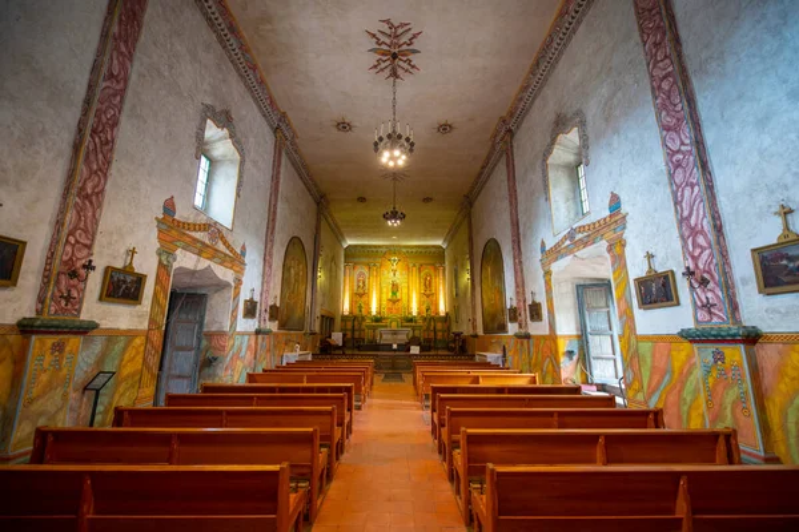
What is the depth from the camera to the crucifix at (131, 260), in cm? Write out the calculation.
Edge pixels: (132, 246), (129, 271)
True span across the view ≈ 35.5 cm
Apparent span = √((132 − 129)² + (271 − 246)²) = 25 px
Focal length ≈ 340 px
Distance = focal length × true span / apparent span = 340 × 35.5 / 25 = 482.8 cm
